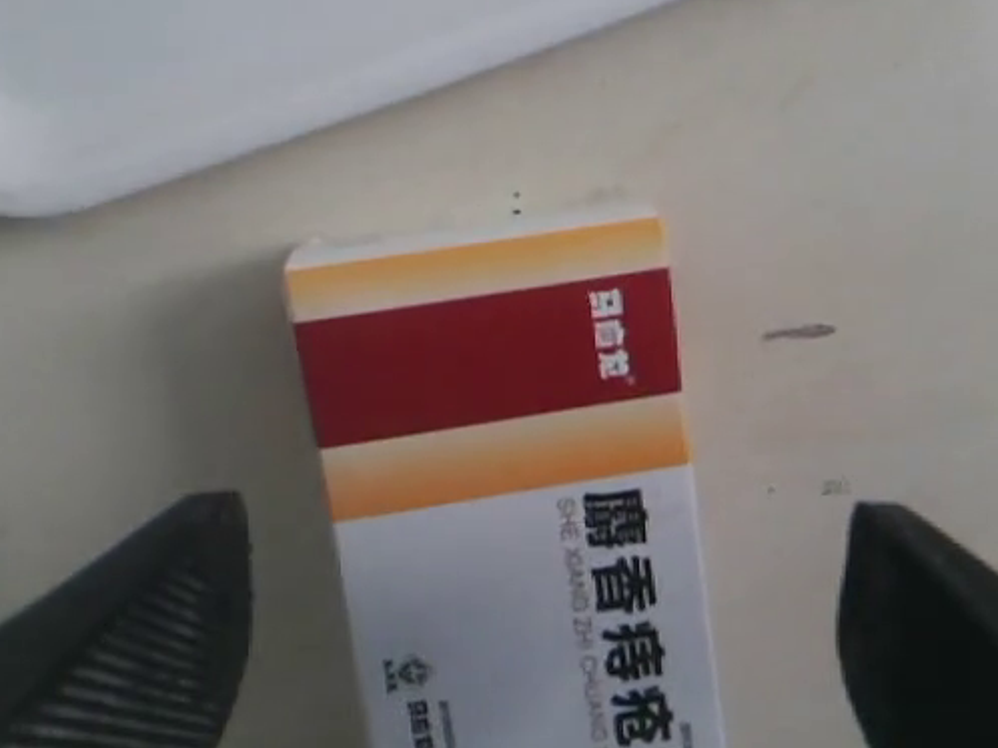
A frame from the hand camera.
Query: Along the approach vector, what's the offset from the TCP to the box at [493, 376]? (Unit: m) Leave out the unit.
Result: 0.037
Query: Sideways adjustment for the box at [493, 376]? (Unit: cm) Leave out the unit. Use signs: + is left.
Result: 1.0
